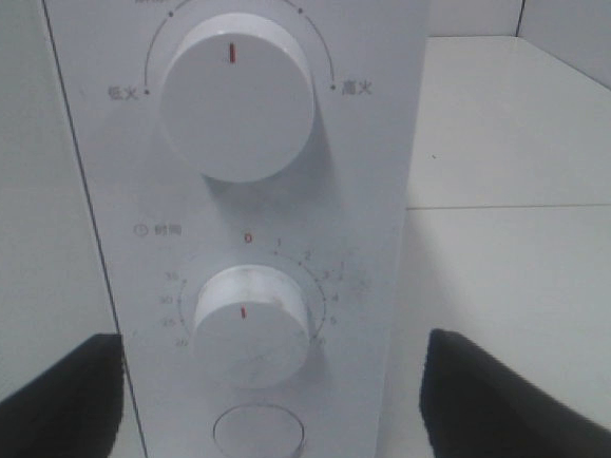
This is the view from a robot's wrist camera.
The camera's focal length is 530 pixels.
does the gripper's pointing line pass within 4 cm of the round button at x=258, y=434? no
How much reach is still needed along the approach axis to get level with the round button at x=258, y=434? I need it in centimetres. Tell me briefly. About 6.2 cm along the axis.
